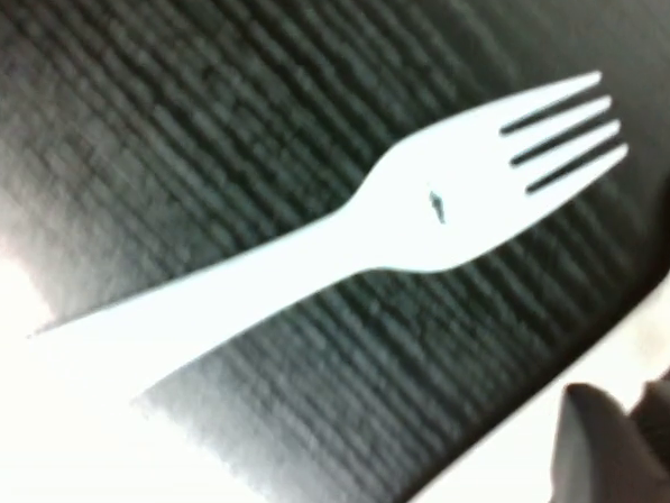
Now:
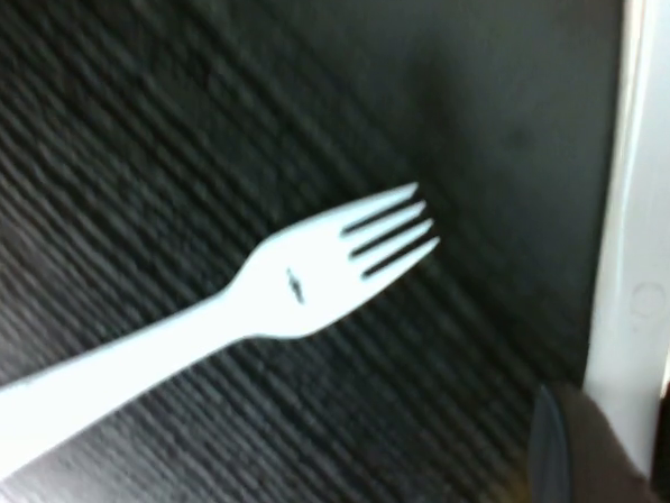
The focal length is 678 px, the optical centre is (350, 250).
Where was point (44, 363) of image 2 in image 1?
[118, 293]
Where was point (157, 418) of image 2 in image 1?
[250, 363]
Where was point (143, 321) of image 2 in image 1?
[235, 247]
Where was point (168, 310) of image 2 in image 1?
[266, 234]
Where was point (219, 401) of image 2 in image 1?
[323, 346]
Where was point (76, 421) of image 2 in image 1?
[157, 363]
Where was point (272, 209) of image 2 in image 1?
[394, 105]
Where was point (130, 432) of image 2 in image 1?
[219, 378]
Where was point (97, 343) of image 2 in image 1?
[180, 271]
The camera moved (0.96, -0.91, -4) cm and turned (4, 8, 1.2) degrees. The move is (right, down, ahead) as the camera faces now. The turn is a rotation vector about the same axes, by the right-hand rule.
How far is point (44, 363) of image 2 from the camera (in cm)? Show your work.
In image 1: (118, 293)
Lens distortion: small
Without the rotation = (118, 293) rotated by (-4, -8, -1.2) degrees = (5, 351)
Shift in x = 5 - 44 = -39 px
Pixels from centre = 5 - 350 = -345 px
Depth = (focal length * move right - pixels from centre * move ahead) / shift = (678 * 0.96 - (-345) * (-4)) / (-39) = (650.88 - 1380) / (-39) = -729.12 / (-39) = 18.7 cm
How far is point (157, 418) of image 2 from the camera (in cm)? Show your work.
In image 1: (250, 363)
Lens distortion: small
Without the rotation = (250, 363) rotated by (-4, -8, -1.2) degrees = (151, 420)
Shift in x = 151 - 157 = -6 px, too small to triangulate
Estimated depth ~ 18.7 cm
